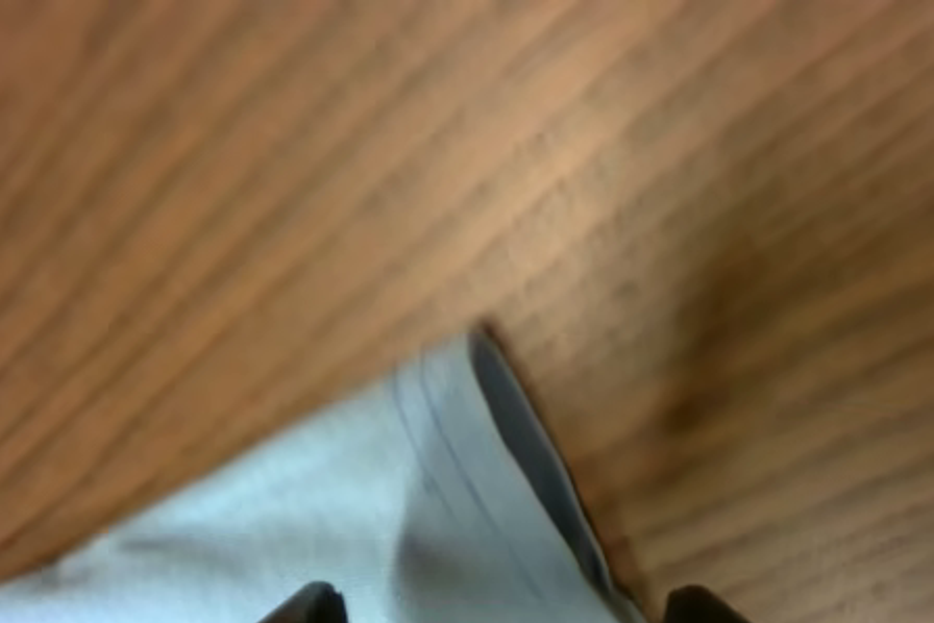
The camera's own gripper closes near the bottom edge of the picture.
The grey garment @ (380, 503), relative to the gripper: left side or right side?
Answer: left
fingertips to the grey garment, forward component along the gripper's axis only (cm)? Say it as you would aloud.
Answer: four centimetres
